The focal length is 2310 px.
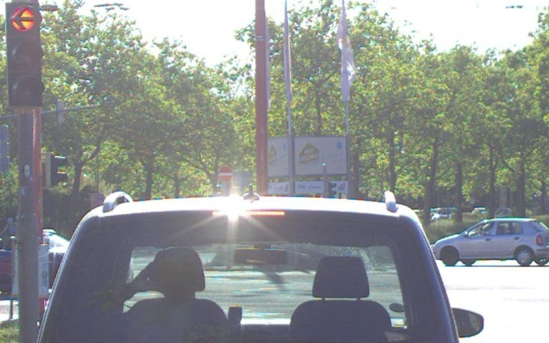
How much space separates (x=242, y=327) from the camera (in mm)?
9701

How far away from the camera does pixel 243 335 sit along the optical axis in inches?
382

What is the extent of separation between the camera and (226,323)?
981 centimetres

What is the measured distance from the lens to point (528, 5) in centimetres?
4076

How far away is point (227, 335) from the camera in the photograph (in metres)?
9.78
